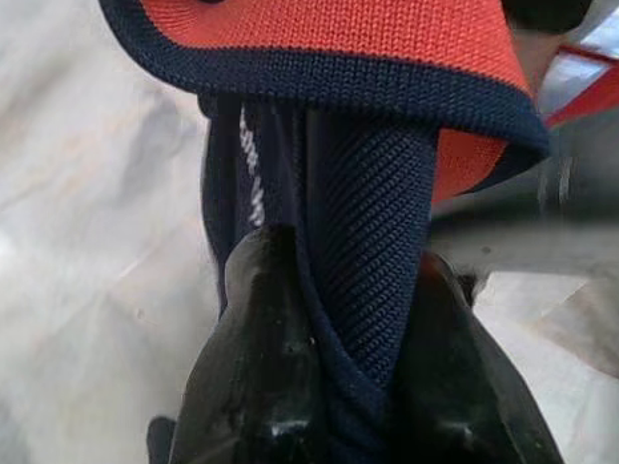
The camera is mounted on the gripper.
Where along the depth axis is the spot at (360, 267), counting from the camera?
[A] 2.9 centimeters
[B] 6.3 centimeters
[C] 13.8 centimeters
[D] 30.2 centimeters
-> [B]
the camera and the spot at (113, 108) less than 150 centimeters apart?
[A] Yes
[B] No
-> [A]
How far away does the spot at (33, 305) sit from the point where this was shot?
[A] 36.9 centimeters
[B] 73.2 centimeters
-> [B]
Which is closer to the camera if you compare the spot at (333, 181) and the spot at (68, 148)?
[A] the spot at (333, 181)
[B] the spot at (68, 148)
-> [A]
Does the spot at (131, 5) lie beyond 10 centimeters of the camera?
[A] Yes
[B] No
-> [B]
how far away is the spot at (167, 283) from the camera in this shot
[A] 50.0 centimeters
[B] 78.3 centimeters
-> [B]
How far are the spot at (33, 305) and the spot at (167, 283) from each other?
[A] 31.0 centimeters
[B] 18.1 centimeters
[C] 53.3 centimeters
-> [B]
